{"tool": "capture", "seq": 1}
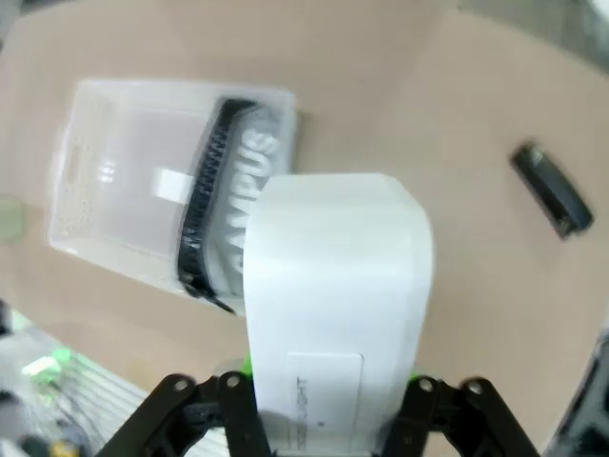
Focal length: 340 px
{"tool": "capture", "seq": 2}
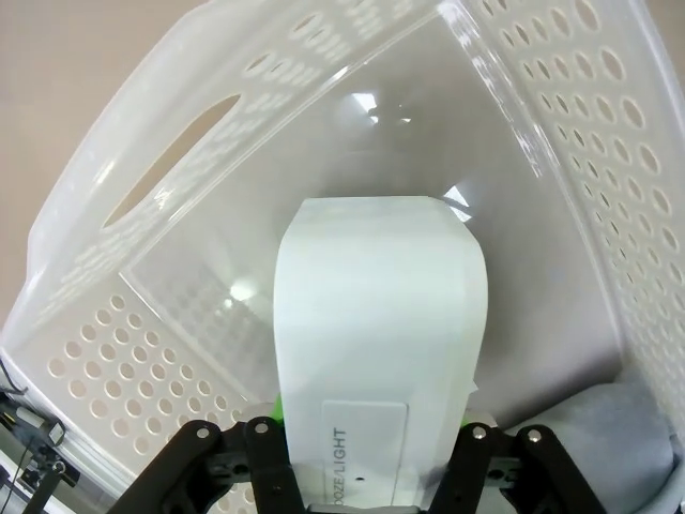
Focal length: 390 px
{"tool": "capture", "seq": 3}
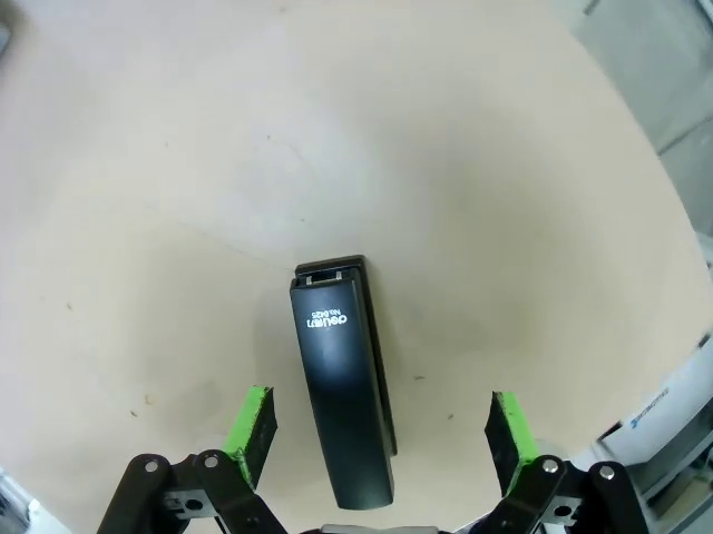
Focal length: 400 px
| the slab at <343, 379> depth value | 16.2 centimetres |
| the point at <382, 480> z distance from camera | 16.9 centimetres |
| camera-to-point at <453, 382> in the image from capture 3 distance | 20.9 centimetres |
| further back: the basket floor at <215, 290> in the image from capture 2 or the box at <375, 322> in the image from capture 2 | The basket floor |
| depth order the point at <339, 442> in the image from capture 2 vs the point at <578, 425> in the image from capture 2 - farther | The point at <578, 425> in the image from capture 2 |
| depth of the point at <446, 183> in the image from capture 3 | 17.9 centimetres |
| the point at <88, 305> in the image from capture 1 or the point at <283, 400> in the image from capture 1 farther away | The point at <88, 305> in the image from capture 1 |
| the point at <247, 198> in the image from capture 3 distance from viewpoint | 18.4 centimetres |
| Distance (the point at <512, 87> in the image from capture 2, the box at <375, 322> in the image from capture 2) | 10.2 centimetres |
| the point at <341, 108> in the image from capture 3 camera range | 17.1 centimetres |
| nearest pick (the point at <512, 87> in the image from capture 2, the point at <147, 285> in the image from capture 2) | The point at <512, 87> in the image from capture 2 |
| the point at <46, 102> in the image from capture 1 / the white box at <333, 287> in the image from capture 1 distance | 62.6 centimetres |
